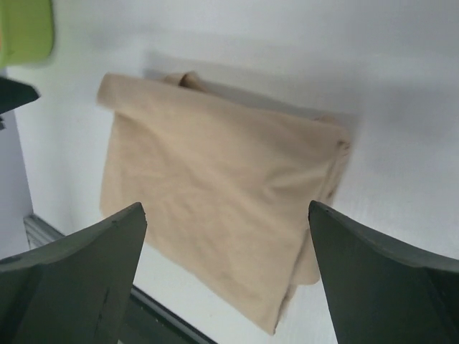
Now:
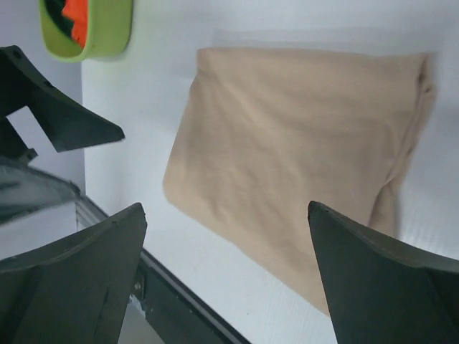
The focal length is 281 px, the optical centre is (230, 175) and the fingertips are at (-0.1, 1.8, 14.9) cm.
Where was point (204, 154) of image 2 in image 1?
[138, 182]
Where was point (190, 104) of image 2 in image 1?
[115, 128]
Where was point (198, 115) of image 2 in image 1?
[125, 142]
